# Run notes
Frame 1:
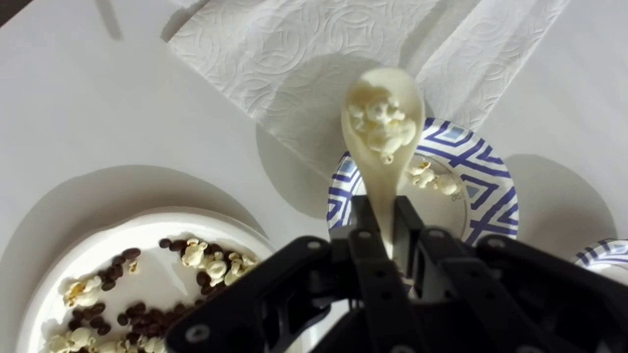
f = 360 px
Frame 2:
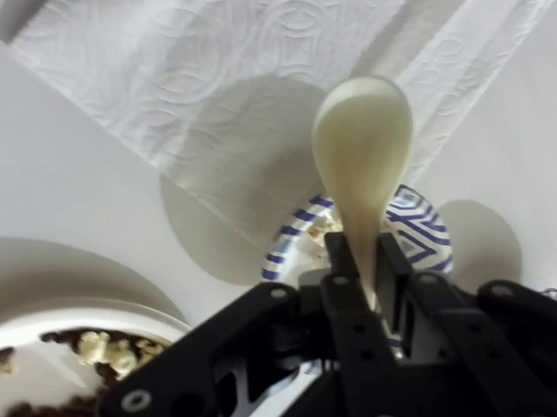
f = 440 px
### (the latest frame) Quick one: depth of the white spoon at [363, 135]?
I'd say 155 millimetres.

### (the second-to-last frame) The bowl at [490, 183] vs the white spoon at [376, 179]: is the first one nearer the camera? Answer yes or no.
No

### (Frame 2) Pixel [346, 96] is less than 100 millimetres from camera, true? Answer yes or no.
No

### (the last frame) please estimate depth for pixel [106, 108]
Somewhere near 252 millimetres.

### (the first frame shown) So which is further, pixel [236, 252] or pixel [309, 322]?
I'd go with pixel [236, 252].

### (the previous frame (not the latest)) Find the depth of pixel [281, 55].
That's 309 millimetres.

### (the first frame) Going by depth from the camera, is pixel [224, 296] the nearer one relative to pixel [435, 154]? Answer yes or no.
Yes

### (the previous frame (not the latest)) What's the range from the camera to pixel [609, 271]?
Looks like 306 millimetres.

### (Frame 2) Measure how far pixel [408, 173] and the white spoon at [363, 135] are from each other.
Close to 188 millimetres.

